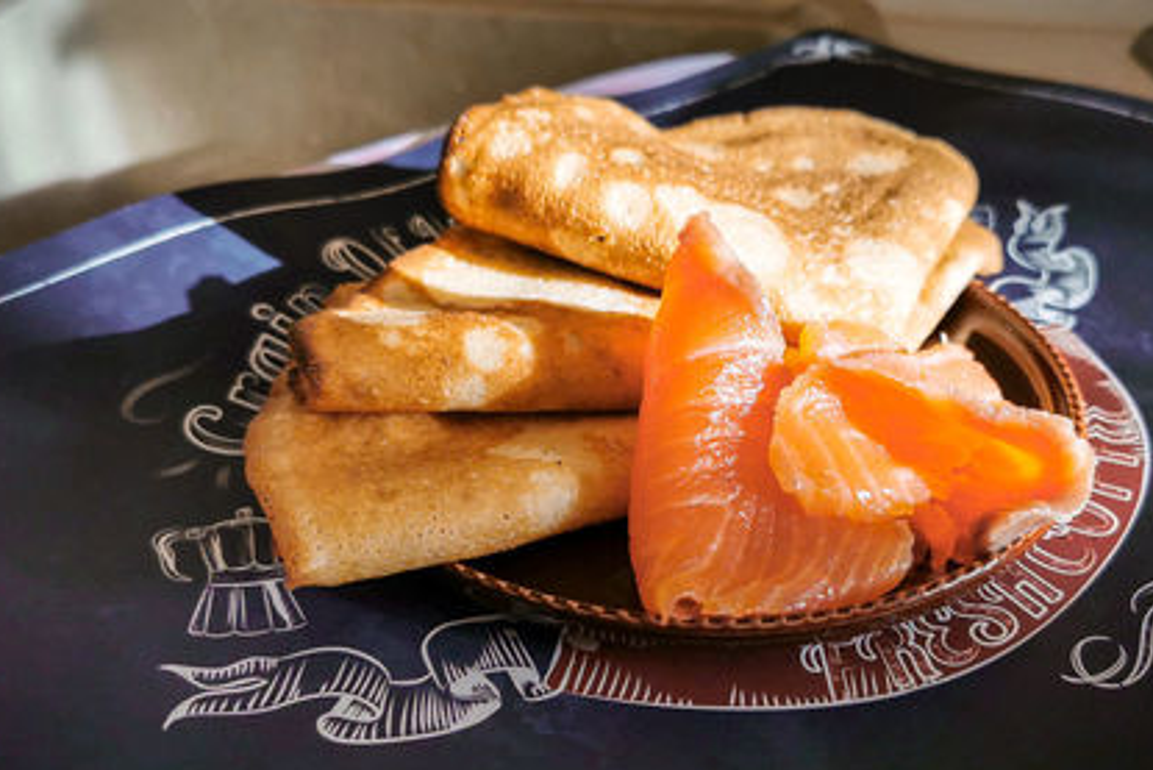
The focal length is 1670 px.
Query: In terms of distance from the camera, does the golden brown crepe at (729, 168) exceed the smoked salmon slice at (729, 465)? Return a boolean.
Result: true
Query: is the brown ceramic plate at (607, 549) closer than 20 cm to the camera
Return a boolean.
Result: false
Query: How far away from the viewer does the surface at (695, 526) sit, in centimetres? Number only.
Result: 35.5
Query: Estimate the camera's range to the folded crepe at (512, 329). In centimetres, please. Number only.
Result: 39.7
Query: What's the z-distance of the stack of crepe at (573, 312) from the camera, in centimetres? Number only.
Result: 40.8
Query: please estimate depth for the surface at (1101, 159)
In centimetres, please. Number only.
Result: 55.3
